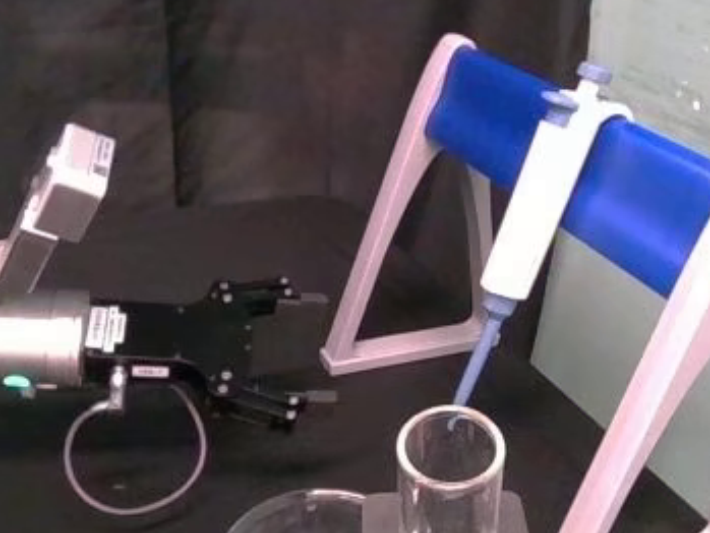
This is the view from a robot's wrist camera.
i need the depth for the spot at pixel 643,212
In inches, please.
16.2 inches

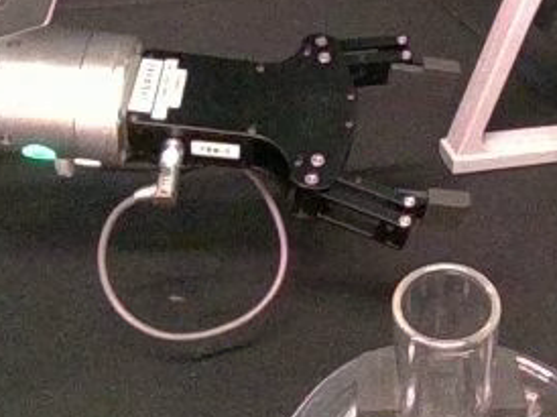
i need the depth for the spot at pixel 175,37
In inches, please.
26.0 inches

